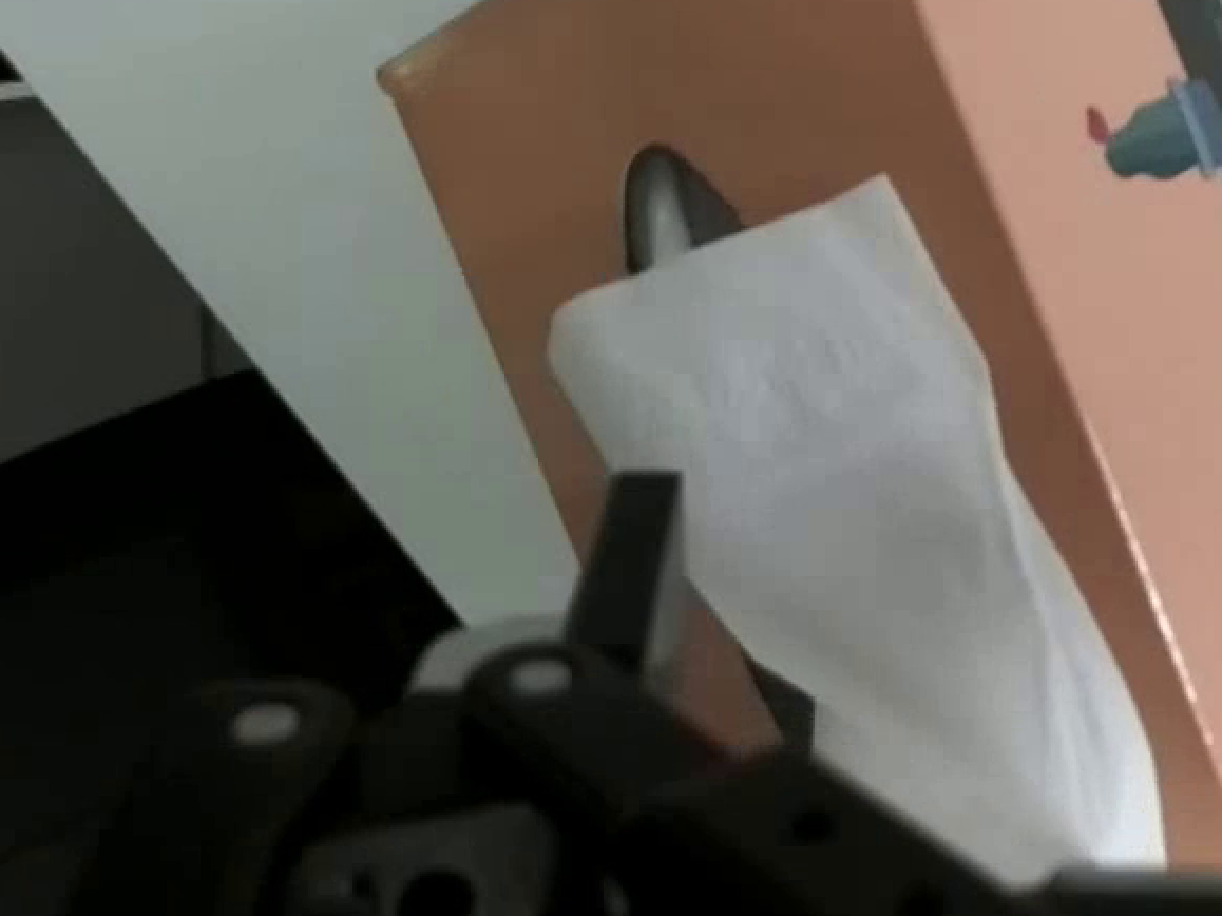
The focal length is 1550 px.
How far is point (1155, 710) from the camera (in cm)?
23.6
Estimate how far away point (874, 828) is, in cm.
9.2
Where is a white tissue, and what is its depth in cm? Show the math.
Pixel: (767, 370)
Edge pixels: (745, 645), (1023, 499)
Span in pixels = √((1023 − 745)² + (645 − 499)²) = 314 px
True span ≈ 4.3 cm
Depth = focal length × true span ÷ span in pixels = 1550 × 4.3 ÷ 314 = 21.2 cm
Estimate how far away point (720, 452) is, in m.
0.209
